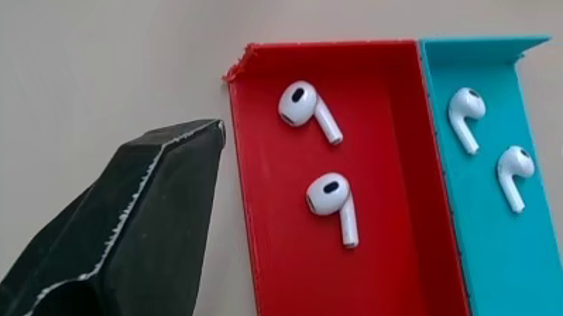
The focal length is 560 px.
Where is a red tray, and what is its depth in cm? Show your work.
Location: (385, 299)
Edge pixels: (248, 236), (446, 203)
Size in pixels = √((446 − 248)² + (236 − 203)²) = 201 px
Actual size ≈ 7.7 cm
Depth = focal length × actual size / size in pixels = 560 × 7.7 / 201 = 21.5 cm
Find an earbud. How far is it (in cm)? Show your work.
Location: (301, 103)
Edge pixels: (286, 90), (337, 142)
Size in pixels = √((337 − 286)² + (142 − 90)²) = 73 px
Actual size ≈ 3.0 cm
Depth = focal length × actual size / size in pixels = 560 × 3.0 / 73 = 23.0 cm
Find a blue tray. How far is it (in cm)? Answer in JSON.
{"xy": [493, 237], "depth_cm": 25.0}
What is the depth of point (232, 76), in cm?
22.1
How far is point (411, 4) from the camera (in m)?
0.270
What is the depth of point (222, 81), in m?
0.226
